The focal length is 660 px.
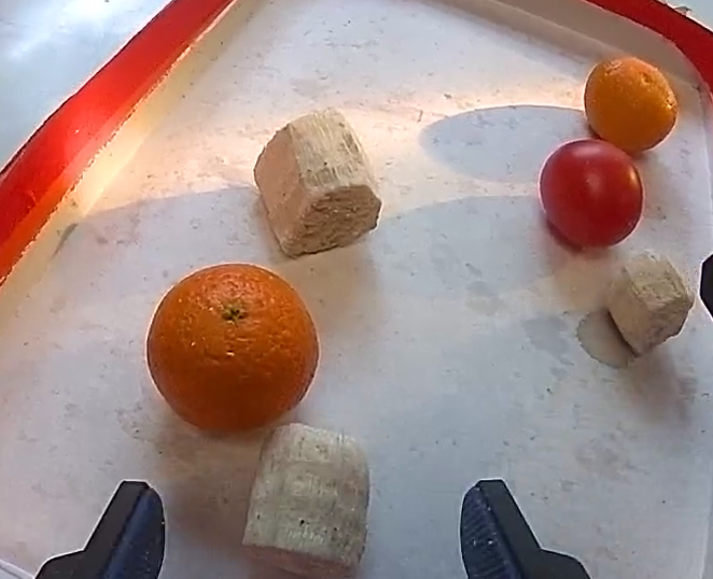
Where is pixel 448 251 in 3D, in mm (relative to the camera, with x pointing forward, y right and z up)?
(189, 26, 11)

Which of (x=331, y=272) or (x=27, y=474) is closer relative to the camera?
(x=27, y=474)

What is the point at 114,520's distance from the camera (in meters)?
0.10

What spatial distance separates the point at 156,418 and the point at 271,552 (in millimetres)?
47

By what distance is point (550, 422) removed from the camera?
0.535ft

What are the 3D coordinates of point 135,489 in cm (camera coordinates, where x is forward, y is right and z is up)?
(10.8, -3.9, -3.5)

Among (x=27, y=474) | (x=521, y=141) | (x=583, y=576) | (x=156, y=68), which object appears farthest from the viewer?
(x=521, y=141)

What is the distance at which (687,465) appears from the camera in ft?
0.53

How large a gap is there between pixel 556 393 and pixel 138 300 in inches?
4.38

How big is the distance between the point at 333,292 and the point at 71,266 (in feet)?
0.23

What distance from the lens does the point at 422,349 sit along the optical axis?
0.555ft

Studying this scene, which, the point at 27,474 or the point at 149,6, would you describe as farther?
the point at 149,6

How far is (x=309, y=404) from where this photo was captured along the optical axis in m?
0.15

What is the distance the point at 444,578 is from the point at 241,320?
7.2 cm

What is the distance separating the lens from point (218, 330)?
0.13 metres

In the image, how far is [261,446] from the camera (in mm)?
146

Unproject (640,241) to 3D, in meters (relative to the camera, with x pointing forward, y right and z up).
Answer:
(0.207, 0.095, 0.017)

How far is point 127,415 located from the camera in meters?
0.14

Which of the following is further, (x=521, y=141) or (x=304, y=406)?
(x=521, y=141)

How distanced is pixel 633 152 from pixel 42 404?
208 mm

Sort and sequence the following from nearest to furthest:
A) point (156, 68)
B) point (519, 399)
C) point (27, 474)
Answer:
point (27, 474), point (519, 399), point (156, 68)

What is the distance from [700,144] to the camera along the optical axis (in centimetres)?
24.7
